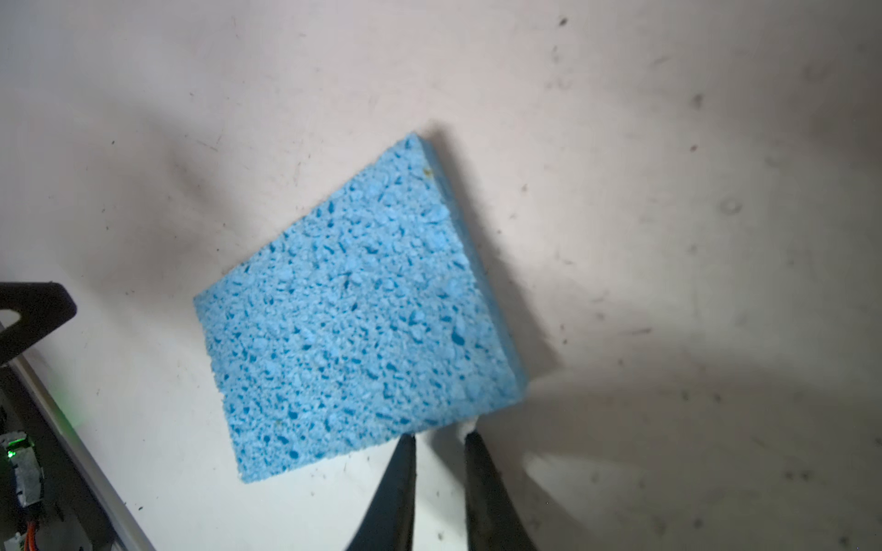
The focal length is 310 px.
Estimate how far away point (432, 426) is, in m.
0.087
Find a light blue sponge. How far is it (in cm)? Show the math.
Location: (353, 315)
Edge pixels: (305, 216), (387, 440)
Span in pixels = sqrt((387 - 305)^2 + (440 - 216)^2) = 239 px
Physical span: about 7.2 cm
Distance from the camera = focal length * physical span / span in pixels = 310 * 7.2 / 239 = 9.3 cm
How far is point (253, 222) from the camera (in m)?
0.135
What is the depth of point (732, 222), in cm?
7.1
